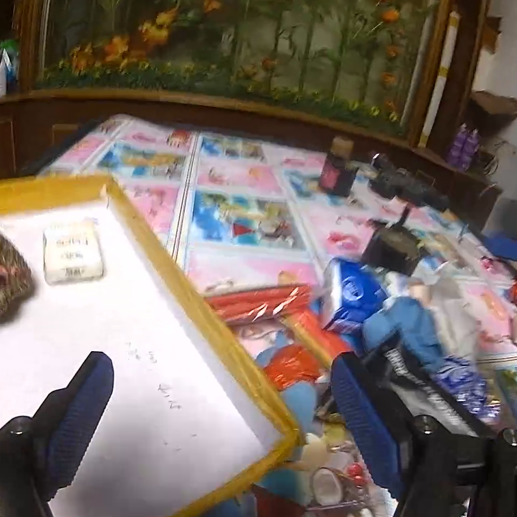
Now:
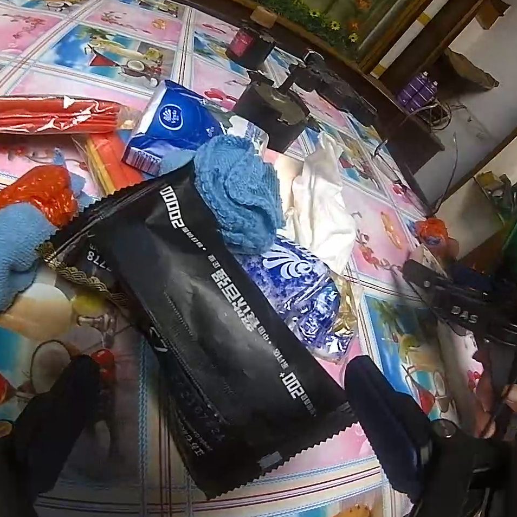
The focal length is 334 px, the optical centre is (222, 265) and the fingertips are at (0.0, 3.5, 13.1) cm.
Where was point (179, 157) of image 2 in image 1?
[379, 323]
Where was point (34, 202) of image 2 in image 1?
[305, 379]
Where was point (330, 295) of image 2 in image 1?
[482, 383]
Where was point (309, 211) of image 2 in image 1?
[447, 326]
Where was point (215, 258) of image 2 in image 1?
[430, 387]
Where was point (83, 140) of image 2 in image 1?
[283, 316]
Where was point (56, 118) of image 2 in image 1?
[266, 305]
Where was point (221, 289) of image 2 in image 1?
[436, 405]
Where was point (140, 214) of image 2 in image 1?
[379, 373]
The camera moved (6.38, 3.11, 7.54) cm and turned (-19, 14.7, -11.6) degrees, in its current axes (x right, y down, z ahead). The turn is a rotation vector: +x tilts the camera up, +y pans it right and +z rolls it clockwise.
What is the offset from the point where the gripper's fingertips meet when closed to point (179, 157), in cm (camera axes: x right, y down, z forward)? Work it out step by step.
In image 1: (379, 323)
Lens distortion: too large to triangulate
Depth: about 15.1 cm
Right of the camera: about -2.0 cm
Down from the camera: about -5.1 cm
From the fingertips = (right, down, depth) - fingertips = (-2.0, -5.1, 15.1) - (0.0, 3.5, 13.1) = (-2.0, -8.6, 2.0) cm
Would the fingertips close on that exact spot? no
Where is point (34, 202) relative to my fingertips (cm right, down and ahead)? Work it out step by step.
In image 1: (305, 379)
Lens distortion: too large to triangulate
Depth: about 12.2 cm
Right of the camera: about -7.9 cm
Down from the camera: about -2.6 cm
From the fingertips = (right, down, depth) - fingertips = (-7.9, -2.6, 12.2) - (0.0, 3.5, 13.1) = (-7.9, -6.1, -0.9) cm
Would the fingertips close on that exact spot? no
